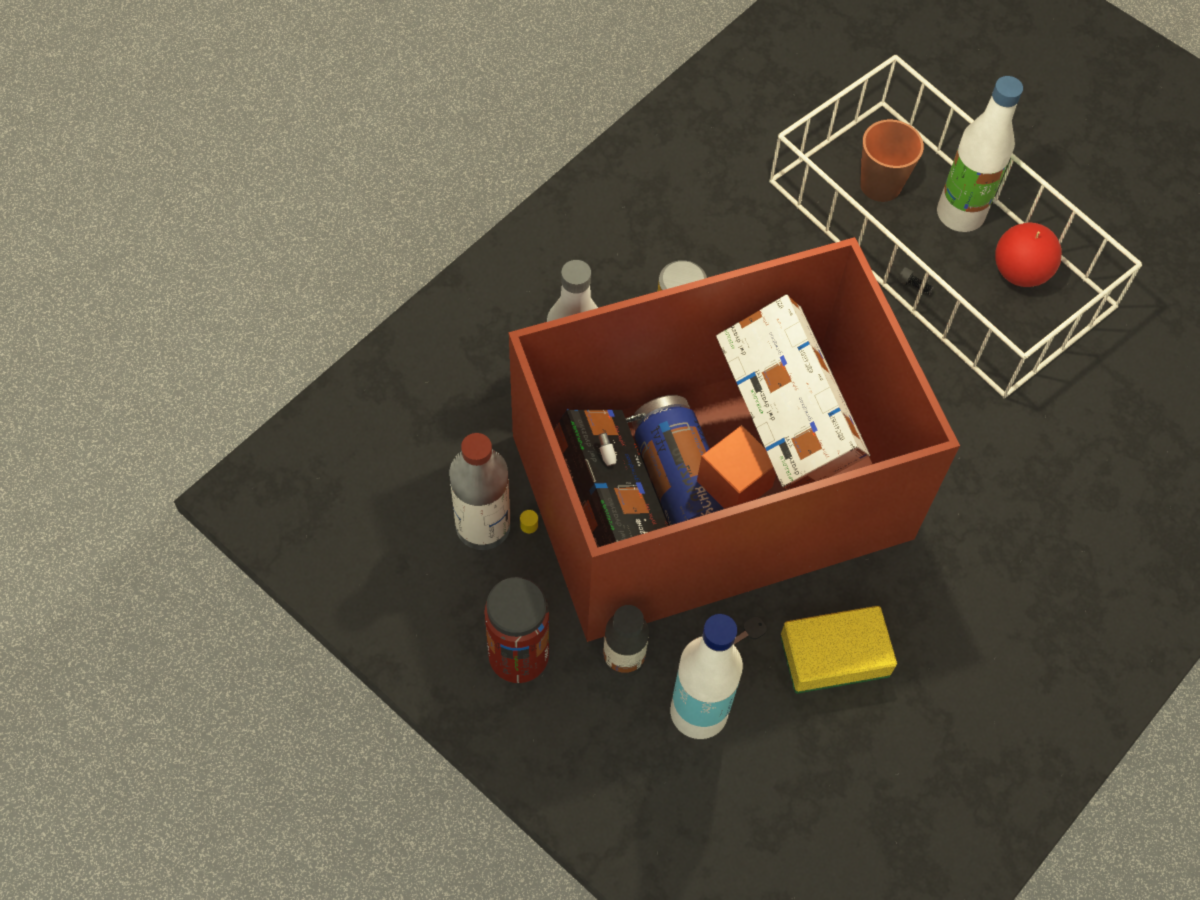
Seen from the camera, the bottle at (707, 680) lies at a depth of 1.50 m.
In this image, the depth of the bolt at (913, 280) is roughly 1.89 m.
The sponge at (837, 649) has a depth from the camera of 1.65 m.
